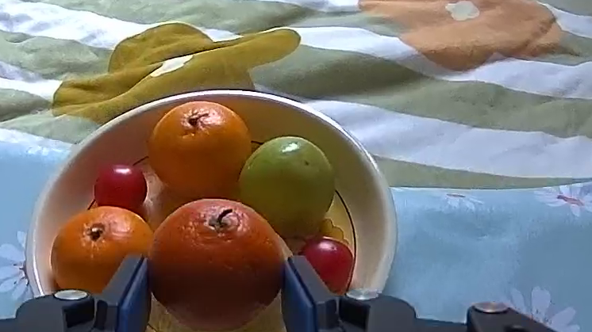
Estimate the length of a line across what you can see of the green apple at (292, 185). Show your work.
True span ≈ 5.1 cm
Edges: (254, 152), (325, 214)
Apparent span = √((325 - 254)² + (214 - 152)²) = 94 px
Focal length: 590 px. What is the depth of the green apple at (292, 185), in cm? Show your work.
Distance from the camera = focal length · true span / apparent span = 590 · 5.1 / 94 = 32.0 cm
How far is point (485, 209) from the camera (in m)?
0.336
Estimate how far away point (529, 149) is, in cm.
58.2
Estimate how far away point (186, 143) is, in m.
0.332
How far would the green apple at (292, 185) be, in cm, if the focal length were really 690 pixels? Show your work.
Distance from the camera = focal length · true span / apparent span = 690 · 5.1 / 94 = 37.4 cm
